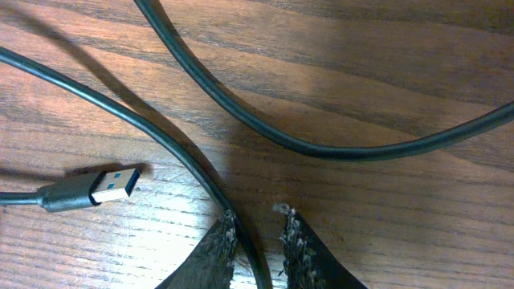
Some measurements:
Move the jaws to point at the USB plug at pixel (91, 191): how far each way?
Left: 5.8 cm and up: 1.7 cm

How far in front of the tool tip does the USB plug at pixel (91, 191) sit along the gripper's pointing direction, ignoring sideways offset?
0.5 cm

